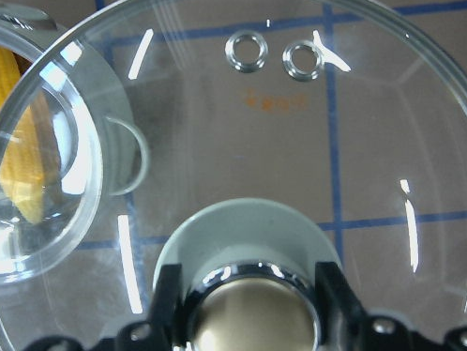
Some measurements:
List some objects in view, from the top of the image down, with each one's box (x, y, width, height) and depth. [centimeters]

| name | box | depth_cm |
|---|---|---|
| metal ring | [225, 30, 43, 43] | 22.3 |
| metal ring | [282, 40, 41, 42] | 25.8 |

